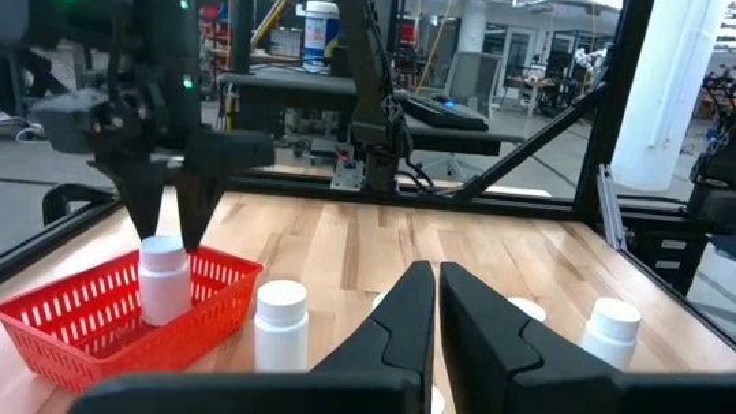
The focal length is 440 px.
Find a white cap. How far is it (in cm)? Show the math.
Position in the image: (281, 294)
Edge pixels: (259, 300), (305, 305)
Apparent size = √((305 − 259)² + (305 − 300)²) = 46 px
Physical size ≈ 3.4 cm
Distance = focal length × physical size / apparent size = 440 × 3.4 / 46 = 32.5 cm
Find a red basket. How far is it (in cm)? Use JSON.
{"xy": [82, 336], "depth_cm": 38.5}
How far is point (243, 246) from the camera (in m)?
0.630
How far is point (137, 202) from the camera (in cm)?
34.4
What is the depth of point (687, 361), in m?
0.482
